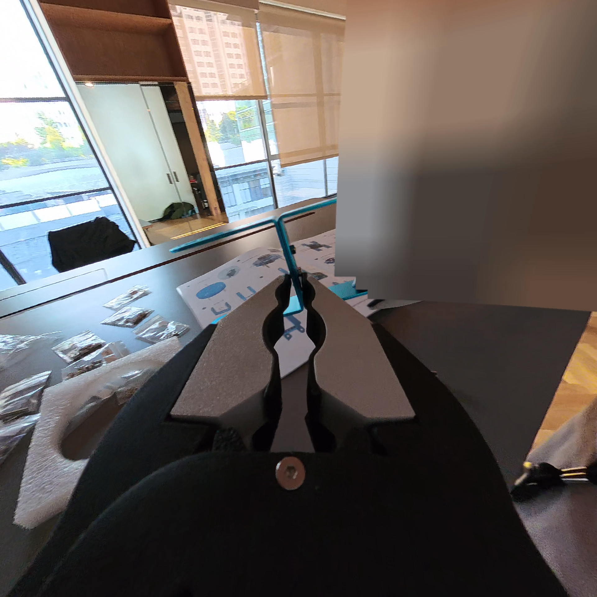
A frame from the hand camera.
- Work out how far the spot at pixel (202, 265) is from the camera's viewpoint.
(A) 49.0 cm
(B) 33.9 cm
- (A)
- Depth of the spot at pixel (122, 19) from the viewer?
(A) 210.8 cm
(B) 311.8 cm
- (A)
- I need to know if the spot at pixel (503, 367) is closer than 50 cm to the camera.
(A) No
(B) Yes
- (B)
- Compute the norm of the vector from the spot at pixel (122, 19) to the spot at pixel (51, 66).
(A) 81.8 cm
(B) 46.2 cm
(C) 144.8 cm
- (A)
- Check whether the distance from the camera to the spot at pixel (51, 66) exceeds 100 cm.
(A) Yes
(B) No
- (A)
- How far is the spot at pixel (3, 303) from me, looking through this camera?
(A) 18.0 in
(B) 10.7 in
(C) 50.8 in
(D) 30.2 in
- (A)
